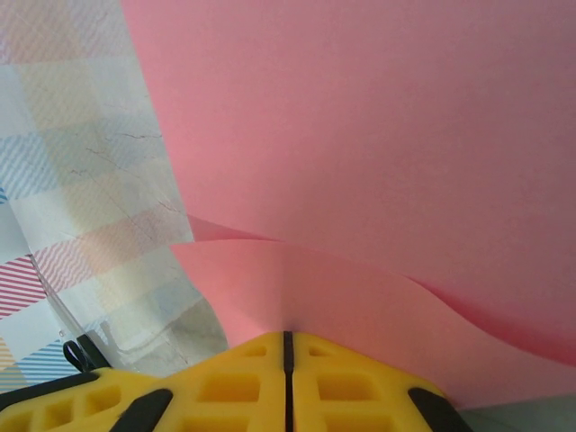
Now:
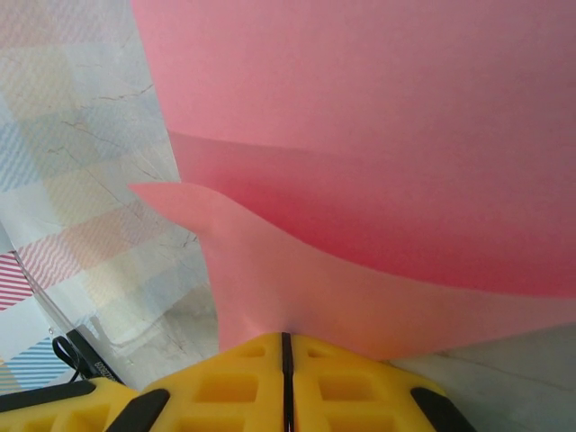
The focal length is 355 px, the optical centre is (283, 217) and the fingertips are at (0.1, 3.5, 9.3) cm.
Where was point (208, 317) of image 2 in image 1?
[213, 337]
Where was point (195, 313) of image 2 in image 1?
[201, 332]
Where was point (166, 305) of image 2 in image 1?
[172, 315]
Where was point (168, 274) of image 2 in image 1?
[174, 284]
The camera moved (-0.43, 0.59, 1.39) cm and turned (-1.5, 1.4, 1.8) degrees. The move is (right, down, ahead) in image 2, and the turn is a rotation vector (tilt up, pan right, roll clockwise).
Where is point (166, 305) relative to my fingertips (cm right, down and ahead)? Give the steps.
Same point in image 1: (172, 315)
Lens distortion: small
Without the rotation = (172, 315) rotated by (1.5, -1.4, -1.8) degrees = (166, 309)
Parallax in y = 309 - 305 = 4 px, too small to triangulate
Estimated depth ≈ 15.0 cm
Right of the camera = (x - centre x) * depth / focal length = (166 - 283) * 15.0 / 355 = -4.9 cm
Down from the camera = (y - centre y) * depth / focal length = (305 - 217) * 15.0 / 355 = 3.7 cm
From the fingertips = (right, down, depth) - fingertips = (-4.9, 3.7, 15.0) - (0.1, 3.5, 9.3) = (-5.0, 0.2, 5.7) cm
Would closing now pinch that exact spot? no
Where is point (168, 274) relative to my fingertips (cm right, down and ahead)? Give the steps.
Same point in image 1: (174, 284)
Lens distortion: small
Without the rotation = (174, 284) rotated by (1.5, -1.4, -1.8) degrees = (167, 278)
Parallax in y = 278 - 274 = 4 px, too small to triangulate
Estimated depth ≈ 13.3 cm
Right of the camera = (x - centre x) * depth / focal length = (168 - 283) * 13.3 / 355 = -4.3 cm
Down from the camera = (y - centre y) * depth / focal length = (274 - 217) * 13.3 / 355 = 2.1 cm
From the fingertips = (right, down, depth) - fingertips = (-4.3, 2.1, 13.3) - (0.1, 3.5, 9.3) = (-4.4, -1.4, 4.0) cm
Would closing now pinch that exact spot? no
